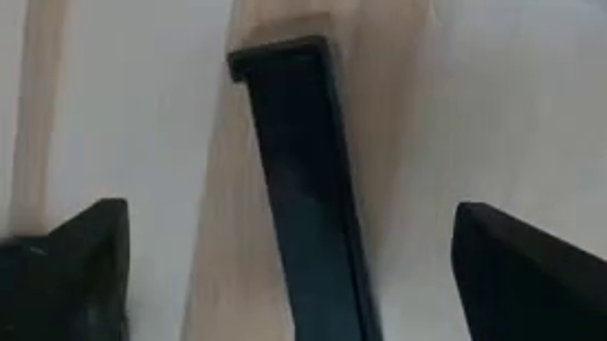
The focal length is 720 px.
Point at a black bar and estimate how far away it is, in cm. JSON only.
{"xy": [306, 214], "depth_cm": 11.5}
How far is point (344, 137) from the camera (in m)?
0.113
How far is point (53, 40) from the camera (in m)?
0.151
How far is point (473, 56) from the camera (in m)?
0.137
